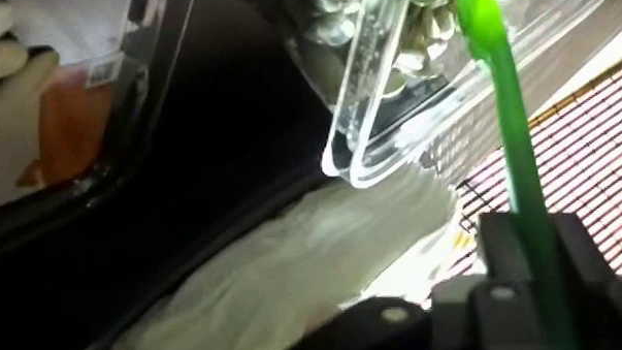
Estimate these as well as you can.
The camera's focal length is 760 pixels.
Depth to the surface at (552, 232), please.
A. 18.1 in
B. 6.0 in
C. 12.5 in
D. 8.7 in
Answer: B
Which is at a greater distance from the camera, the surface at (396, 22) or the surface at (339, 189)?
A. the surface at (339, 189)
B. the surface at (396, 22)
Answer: A
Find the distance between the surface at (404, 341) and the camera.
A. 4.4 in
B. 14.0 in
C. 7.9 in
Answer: A
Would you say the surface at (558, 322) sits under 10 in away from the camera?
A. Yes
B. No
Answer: A
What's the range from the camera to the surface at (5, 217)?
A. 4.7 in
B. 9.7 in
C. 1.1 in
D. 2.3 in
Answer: B
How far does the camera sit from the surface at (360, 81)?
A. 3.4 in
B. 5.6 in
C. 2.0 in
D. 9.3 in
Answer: D
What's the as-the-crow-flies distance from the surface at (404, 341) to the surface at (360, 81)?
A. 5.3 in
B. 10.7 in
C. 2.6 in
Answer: A
